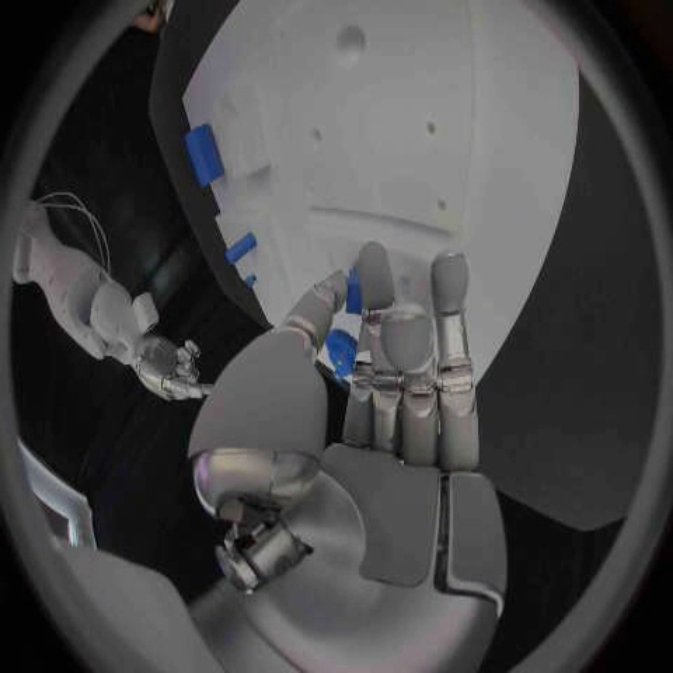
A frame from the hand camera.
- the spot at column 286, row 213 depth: 16.6 centimeters
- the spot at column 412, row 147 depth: 7.3 centimeters
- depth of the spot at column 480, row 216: 7.6 centimeters
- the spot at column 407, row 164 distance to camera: 8.0 centimeters
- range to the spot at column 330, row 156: 10.1 centimeters
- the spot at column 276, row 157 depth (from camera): 12.9 centimeters
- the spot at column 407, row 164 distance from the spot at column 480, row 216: 4.4 centimeters
